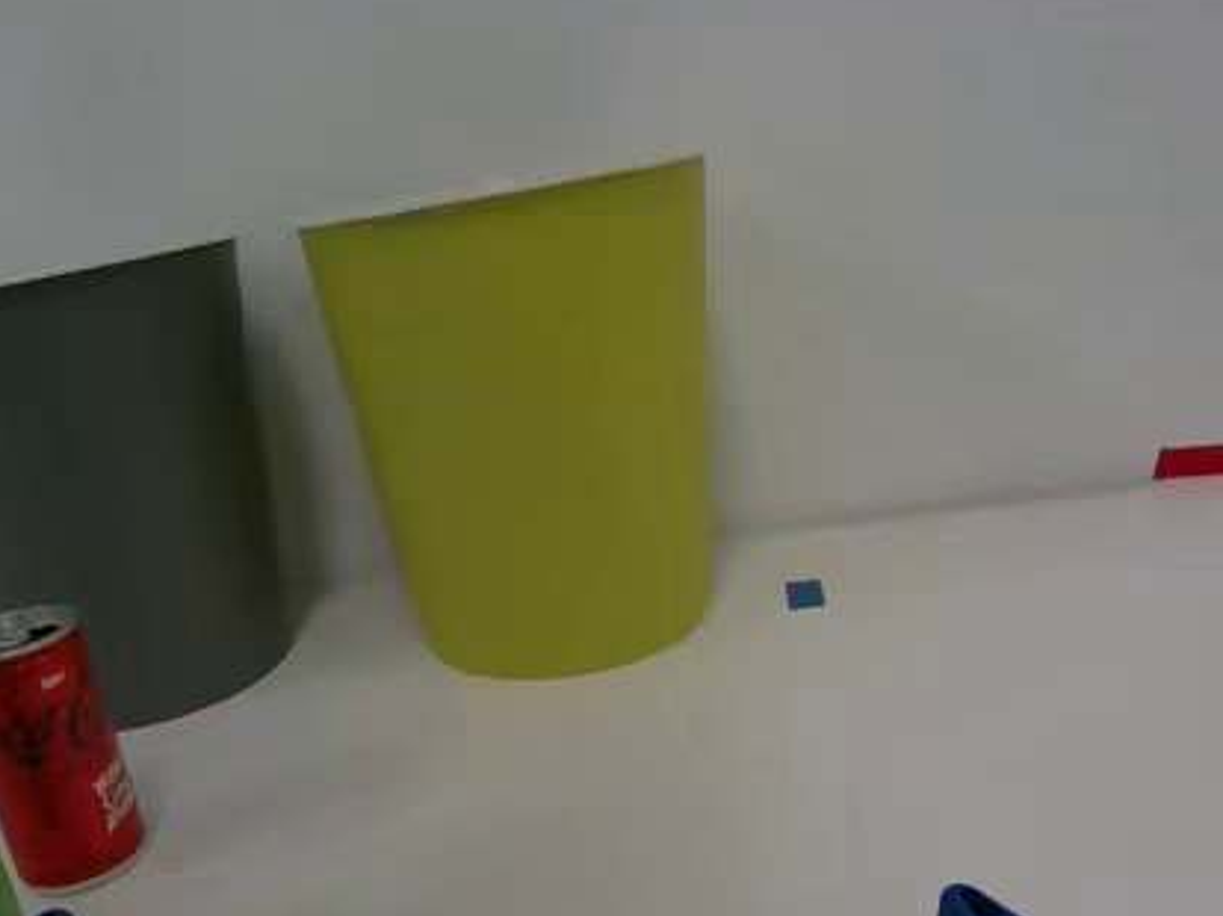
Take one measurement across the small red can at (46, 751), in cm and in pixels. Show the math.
Actual span: about 11.3 cm
Edges: (1, 615), (90, 884)
Apparent span = sqrt((90 - 1)^2 + (884 - 615)^2) = 283 px
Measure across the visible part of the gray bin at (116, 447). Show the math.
Actual span: about 22.6 cm
Edges: (36, 281), (121, 725)
Apparent span = sqrt((121 - 36)^2 + (725 - 281)^2) = 452 px
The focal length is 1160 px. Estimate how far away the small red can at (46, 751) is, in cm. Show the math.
Distance from the camera = focal length * actual span / apparent span = 1160 * 11.3 / 283 = 46.3 cm
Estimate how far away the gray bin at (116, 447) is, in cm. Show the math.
Distance from the camera = focal length * actual span / apparent span = 1160 * 22.6 / 452 = 58.0 cm
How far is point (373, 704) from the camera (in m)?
0.583
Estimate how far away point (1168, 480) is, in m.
0.690
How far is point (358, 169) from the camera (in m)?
0.651
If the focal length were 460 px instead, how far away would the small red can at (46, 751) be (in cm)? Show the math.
Distance from the camera = focal length * actual span / apparent span = 460 * 11.3 / 283 = 18.4 cm
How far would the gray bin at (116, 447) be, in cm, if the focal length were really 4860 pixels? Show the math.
Distance from the camera = focal length * actual span / apparent span = 4860 * 22.6 / 452 = 243.0 cm
